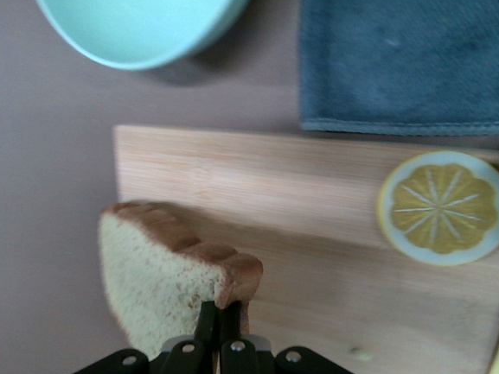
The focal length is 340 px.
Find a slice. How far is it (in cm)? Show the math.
Location: (446, 205)
Edge pixels: (445, 151), (445, 264)
Span in the image = 264 - 151 = 113 px
Physical span: about 5.8 cm
Depth = focal length * physical span / span in the image = 340 * 5.8 / 113 = 17.5 cm
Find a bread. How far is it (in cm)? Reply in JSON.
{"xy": [160, 271], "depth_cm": 18.2}
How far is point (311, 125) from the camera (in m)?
0.180
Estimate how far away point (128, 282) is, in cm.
20.7
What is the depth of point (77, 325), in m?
0.328
